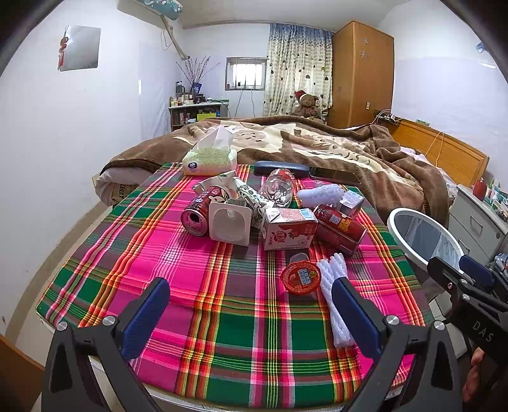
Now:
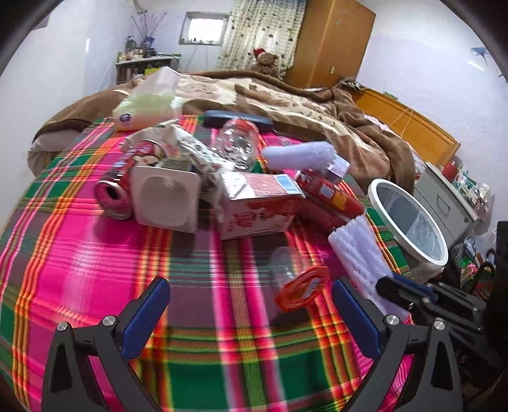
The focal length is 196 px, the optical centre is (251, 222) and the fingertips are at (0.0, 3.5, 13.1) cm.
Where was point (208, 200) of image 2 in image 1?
[258, 226]
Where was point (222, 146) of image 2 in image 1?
[267, 190]
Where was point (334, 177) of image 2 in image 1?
[347, 209]
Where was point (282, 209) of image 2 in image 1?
[304, 230]
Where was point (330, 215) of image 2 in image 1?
[337, 236]
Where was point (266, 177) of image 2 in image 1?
[293, 210]
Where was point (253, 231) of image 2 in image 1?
[285, 245]
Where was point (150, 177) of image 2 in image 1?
[220, 209]
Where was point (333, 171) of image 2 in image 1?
[345, 205]
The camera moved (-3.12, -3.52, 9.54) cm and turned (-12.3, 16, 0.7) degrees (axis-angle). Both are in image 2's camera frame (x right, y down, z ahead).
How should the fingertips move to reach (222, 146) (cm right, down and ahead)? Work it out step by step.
Same point in image 1: (267, 190)
Lens distortion: too large to triangulate
Depth ≈ 20.7 cm
Right of the camera ≈ -3.3 cm
Down from the camera ≈ -8.6 cm
From the fingertips = (right, down, depth) - fingertips = (-3.3, -8.6, 20.7) - (0.0, 3.5, 13.1) = (-3.3, -12.1, 7.6) cm
Between the fingers? no
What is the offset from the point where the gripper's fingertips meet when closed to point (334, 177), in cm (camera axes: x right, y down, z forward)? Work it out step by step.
Same point in image 1: (347, 209)
Lens distortion: small
Corrected for the turn = (347, 209) rotated by (12.3, -16, -0.7) degrees = (288, 168)
Parallax in x = 288 - 334 = -46 px
Pixels from centre = 288 - 251 = 37 px
Depth = (focal length * move right - pixels from centre * move ahead) / parallax = (196 * (-3.12) - 37 * 9.54) / (-46) = (-611.52 - 352.98) / (-46) = -964.5 / (-46) = 21.0 cm
Right of the camera ≈ 9.6 cm
Down from the camera ≈ -5.3 cm
From the fingertips = (right, down, depth) - fingertips = (9.6, -5.3, 21.0) - (0.0, 3.5, 13.1) = (9.6, -8.8, 7.9) cm
Between the fingers? no
